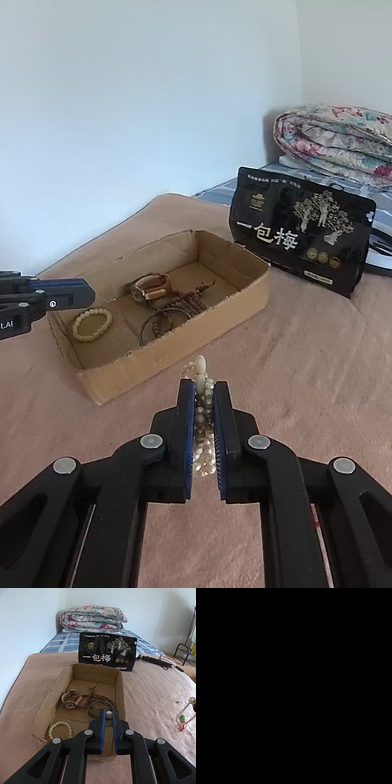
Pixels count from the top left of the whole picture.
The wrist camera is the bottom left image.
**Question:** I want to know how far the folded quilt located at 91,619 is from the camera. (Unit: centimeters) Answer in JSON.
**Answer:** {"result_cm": 93}

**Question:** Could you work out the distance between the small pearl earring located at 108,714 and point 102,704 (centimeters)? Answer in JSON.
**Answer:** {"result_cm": 15}

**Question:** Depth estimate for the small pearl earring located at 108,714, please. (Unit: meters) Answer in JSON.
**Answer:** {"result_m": 0.12}

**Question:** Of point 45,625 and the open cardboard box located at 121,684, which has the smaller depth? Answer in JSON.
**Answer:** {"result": "open cardboard box located at 121,684"}

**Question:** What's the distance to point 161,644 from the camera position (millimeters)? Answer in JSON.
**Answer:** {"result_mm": 1677}

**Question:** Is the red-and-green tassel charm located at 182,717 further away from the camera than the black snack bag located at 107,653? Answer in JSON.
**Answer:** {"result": false}

